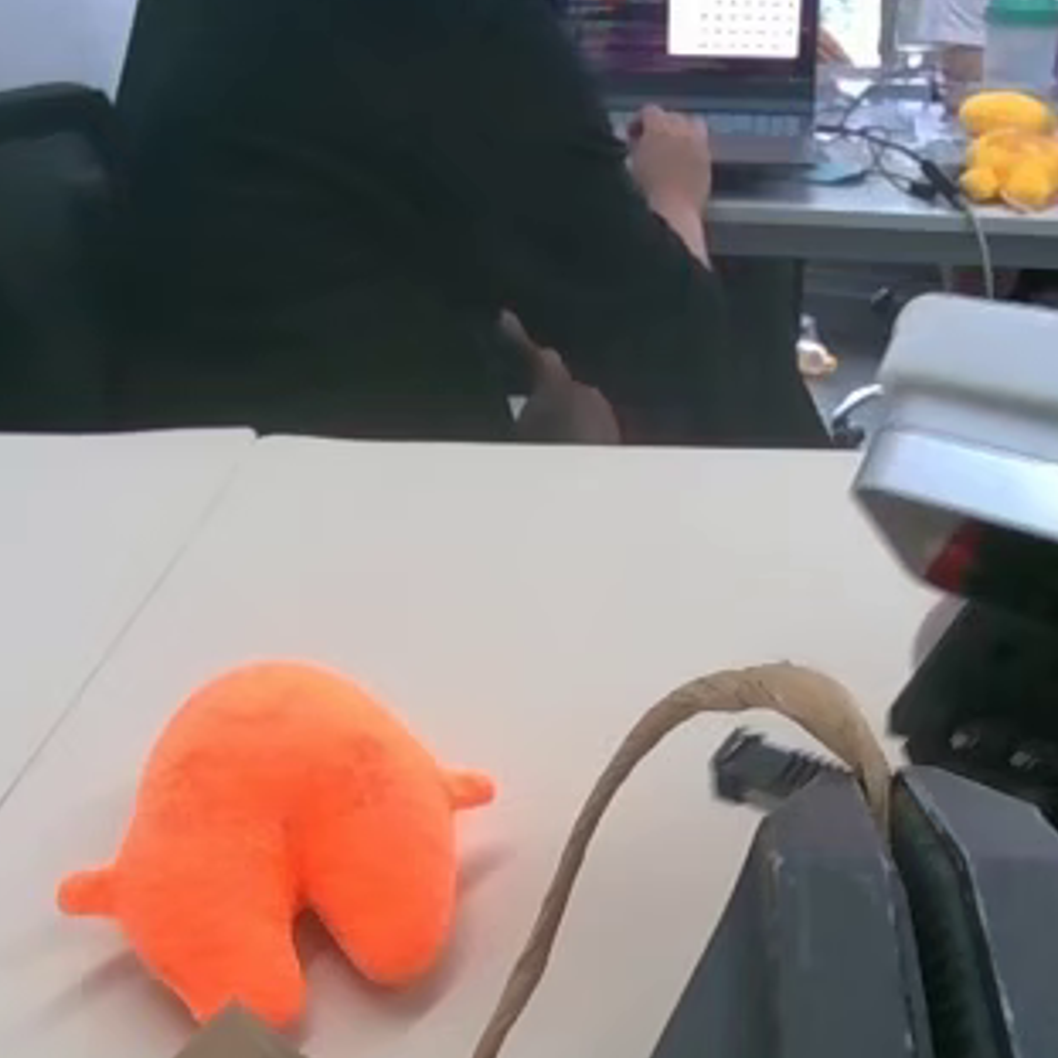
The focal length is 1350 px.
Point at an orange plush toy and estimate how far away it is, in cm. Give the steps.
Position in the image: (294, 794)
Edge pixels: (187, 1002), (392, 717)
Apparent span = √((392 - 187)² + (1002 - 717)²) = 351 px
Physical span ≈ 9.4 cm
Distance from the camera = focal length · physical span / apparent span = 1350 · 9.4 / 351 = 36.2 cm
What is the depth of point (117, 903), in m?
0.352
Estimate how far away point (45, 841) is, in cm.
41.7
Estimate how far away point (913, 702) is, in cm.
24.6
